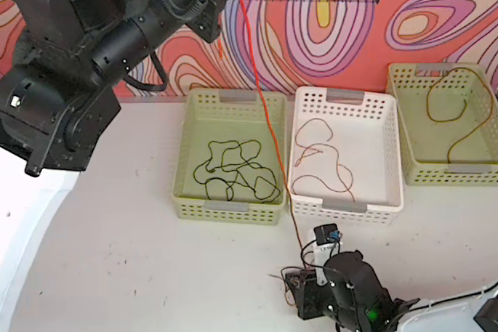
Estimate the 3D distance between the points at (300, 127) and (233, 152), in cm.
17.0
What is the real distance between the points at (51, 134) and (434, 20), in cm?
99.1
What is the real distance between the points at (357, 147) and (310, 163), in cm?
11.6
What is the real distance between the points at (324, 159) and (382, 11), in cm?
33.6
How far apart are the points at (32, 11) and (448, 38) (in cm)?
103.4
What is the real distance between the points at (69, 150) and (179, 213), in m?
0.62
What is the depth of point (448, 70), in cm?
122.7
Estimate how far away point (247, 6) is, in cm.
110.7
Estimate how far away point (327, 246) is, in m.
0.83
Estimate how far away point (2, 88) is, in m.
0.40
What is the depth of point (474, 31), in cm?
117.0
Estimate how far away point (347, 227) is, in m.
1.01
